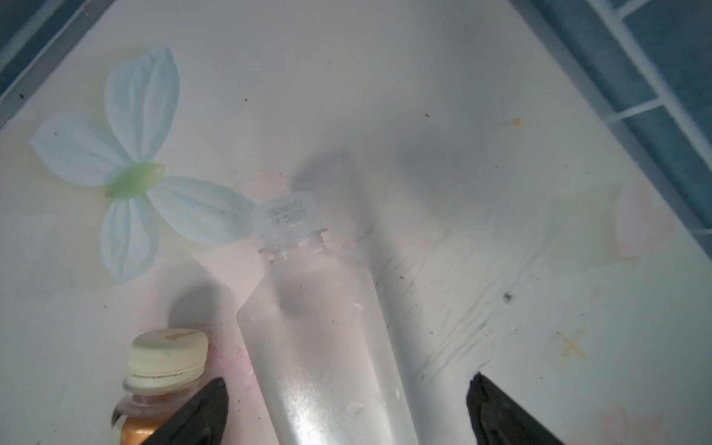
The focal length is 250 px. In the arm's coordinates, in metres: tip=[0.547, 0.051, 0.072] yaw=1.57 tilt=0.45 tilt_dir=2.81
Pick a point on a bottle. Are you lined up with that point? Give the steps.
Bottle: at (167, 353)
Going straight down, the gripper lands at: (333, 323)
Gap right in the image ≈ -0.081 m
Gap up in the image ≈ -0.001 m
Image right, in the arm's axes = (cos(yaw), sin(yaw)) = (cos(1.57), sin(1.57)) = (0.001, 1.000)
Image up, in the arm's axes = (-sin(yaw), cos(yaw)) = (-1.000, 0.001)
Move = gap right · image right + gap up · image up = -0.081 · (0.001, 1.000) + (-0.001) · (-1.000, 0.001) = (0.001, -0.081) m
Goal = tip + move = (0.547, 0.051) + (0.001, -0.081) = (0.548, -0.030) m
Distance to move = √(0.001² + (-0.081)²) = 0.081 m
Lined up (within 0.02 m)? 0.081 ≥ 0.02, so no
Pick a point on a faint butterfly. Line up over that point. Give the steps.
Faint butterfly: at (90, 158)
Going straight down, the gripper lands at: (333, 323)
Gap right in the image ≈ -0.128 m
Gap up in the image ≈ 0.089 m
Image right, in the arm's axes = (cos(yaw), sin(yaw)) = (cos(1.57), sin(1.57)) = (0.001, 1.000)
Image up, in the arm's axes = (-sin(yaw), cos(yaw)) = (-1.000, 0.001)
Move = gap right · image right + gap up · image up = -0.128 · (0.001, 1.000) + 0.089 · (-1.000, 0.001) = (-0.089, -0.128) m
Goal = tip + move = (0.547, 0.051) + (-0.089, -0.128) = (0.458, -0.077) m
Distance to move = √((-0.089)² + (-0.128)²) = 0.156 m
Lined up already (within 0.02 m)? 0.156 ≥ 0.02, so no
